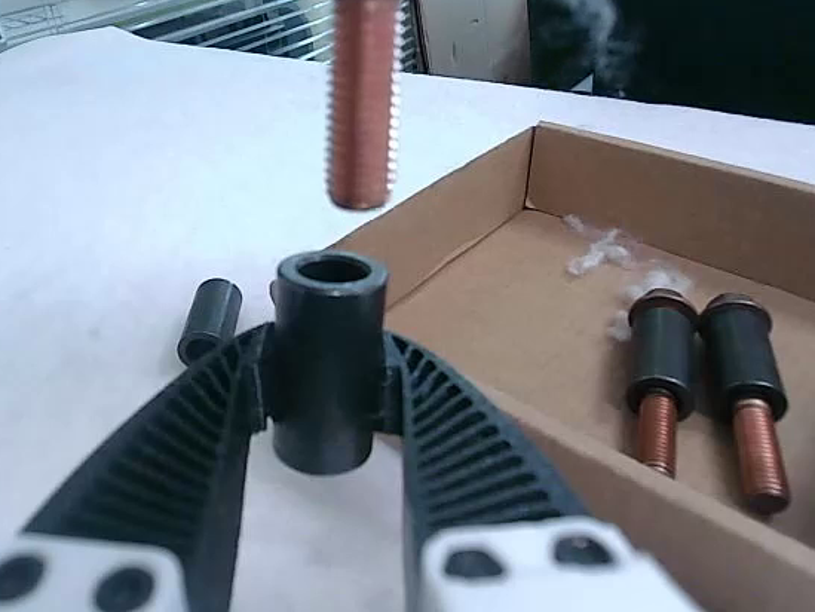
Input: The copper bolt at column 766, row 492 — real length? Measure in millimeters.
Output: 31
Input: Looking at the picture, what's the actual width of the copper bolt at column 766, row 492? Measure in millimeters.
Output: 10
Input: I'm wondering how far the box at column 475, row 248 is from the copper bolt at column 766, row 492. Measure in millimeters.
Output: 147
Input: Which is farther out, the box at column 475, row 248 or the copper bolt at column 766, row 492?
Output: box
